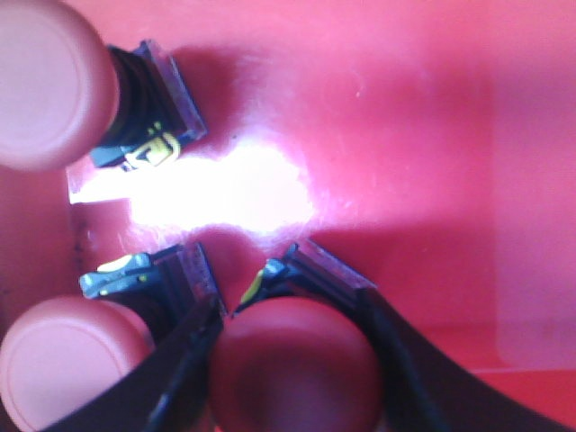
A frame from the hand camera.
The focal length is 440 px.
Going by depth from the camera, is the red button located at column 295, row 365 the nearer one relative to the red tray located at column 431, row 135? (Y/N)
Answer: Y
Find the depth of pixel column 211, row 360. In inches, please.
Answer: 3.6 in
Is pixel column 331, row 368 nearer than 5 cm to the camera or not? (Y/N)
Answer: N
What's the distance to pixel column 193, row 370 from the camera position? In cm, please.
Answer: 8.2 cm
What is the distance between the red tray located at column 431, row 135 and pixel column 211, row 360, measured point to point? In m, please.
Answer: 0.115 m
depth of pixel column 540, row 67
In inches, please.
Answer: 6.2 in
